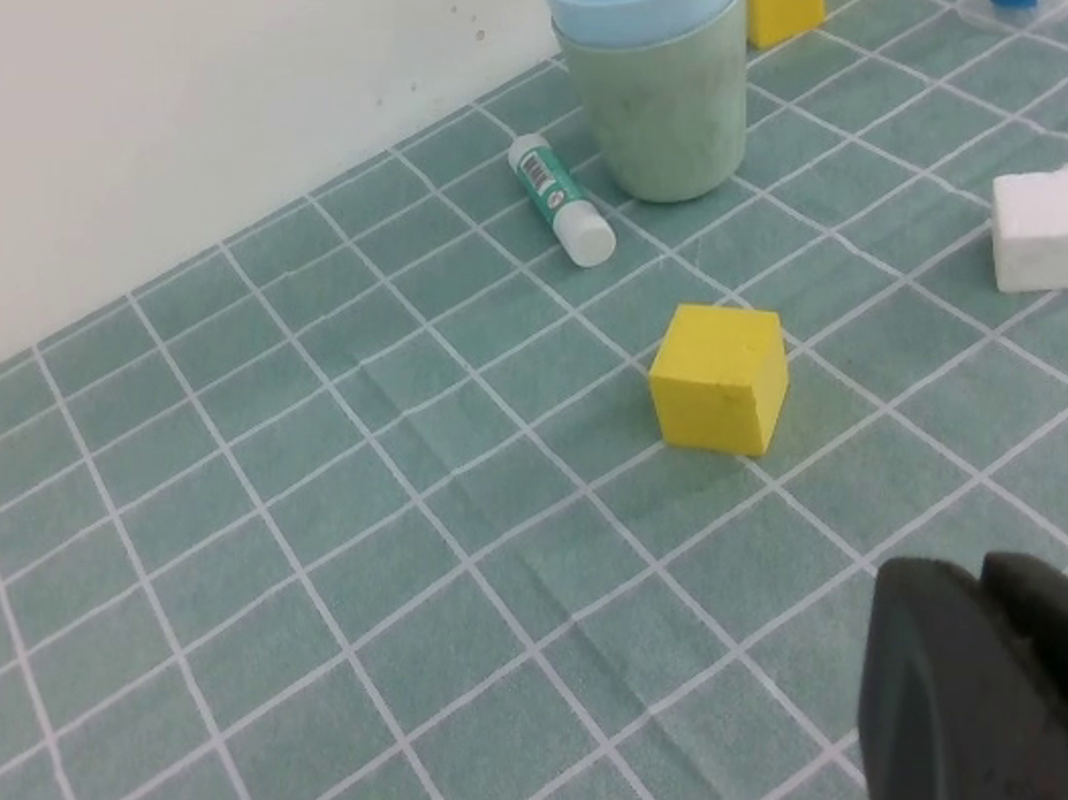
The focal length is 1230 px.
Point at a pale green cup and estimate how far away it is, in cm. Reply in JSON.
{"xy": [667, 100], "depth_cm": 48.0}
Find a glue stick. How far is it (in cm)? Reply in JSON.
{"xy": [586, 235], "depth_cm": 49.8}
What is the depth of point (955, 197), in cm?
48.1
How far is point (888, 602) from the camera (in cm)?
11.0
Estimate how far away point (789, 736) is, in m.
0.340
